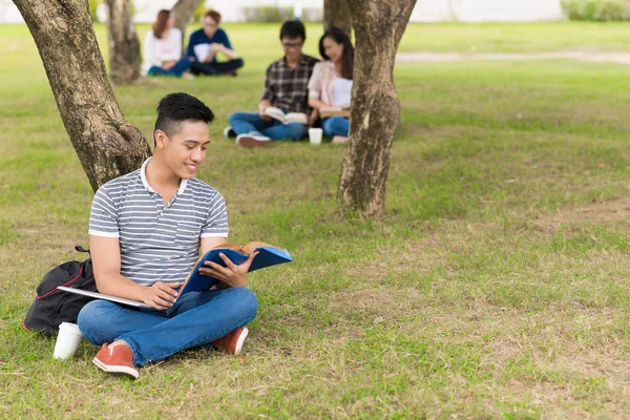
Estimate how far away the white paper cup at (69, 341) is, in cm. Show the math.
Opposite edges: (72, 323), (63, 360)
True size ≈ 16.3 cm
Size in the image = √((72 − 63)² + (360 − 323)²) = 38 px
Focal length ≈ 900 px
Depth = focal length × true size ÷ size in the image = 900 × 16.3 ÷ 38 = 386.1 cm
